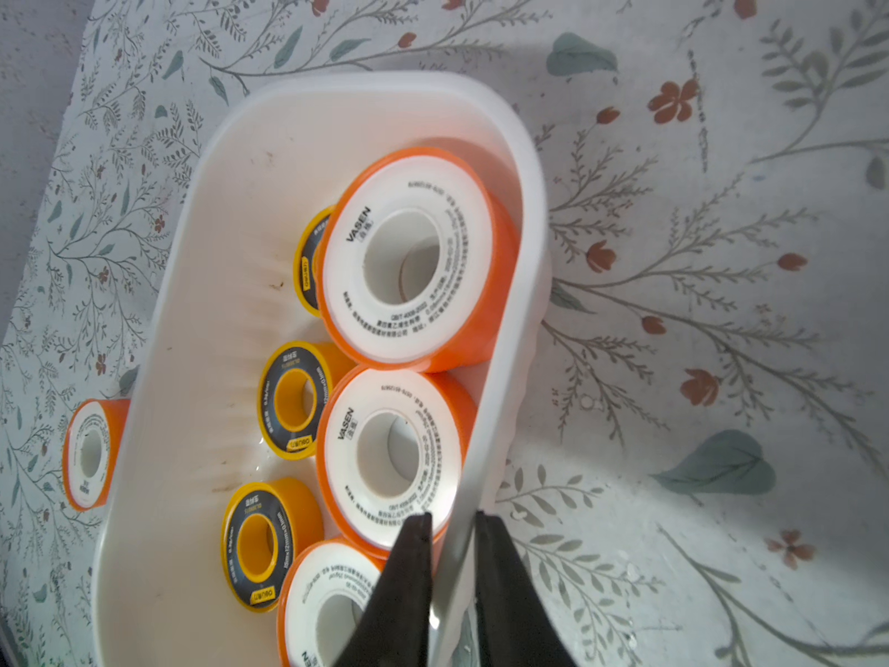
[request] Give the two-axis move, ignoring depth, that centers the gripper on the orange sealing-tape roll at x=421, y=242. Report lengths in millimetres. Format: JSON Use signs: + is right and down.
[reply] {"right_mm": -12, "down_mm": -52}
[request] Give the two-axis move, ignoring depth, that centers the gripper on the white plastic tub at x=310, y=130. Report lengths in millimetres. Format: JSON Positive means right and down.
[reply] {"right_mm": -62, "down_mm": -86}
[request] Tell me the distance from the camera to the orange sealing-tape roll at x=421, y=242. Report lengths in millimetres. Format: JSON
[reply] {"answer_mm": 138}
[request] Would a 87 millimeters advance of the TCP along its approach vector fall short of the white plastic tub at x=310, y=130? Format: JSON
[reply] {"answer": true}
